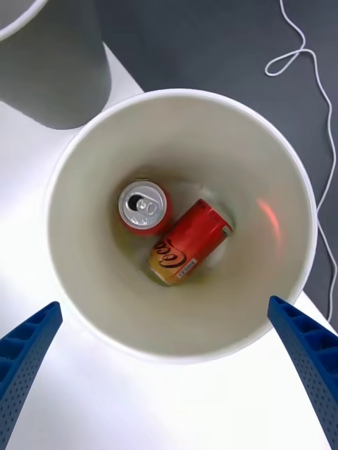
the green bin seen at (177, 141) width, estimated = 20.3 cm
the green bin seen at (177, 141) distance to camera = 27.8 cm
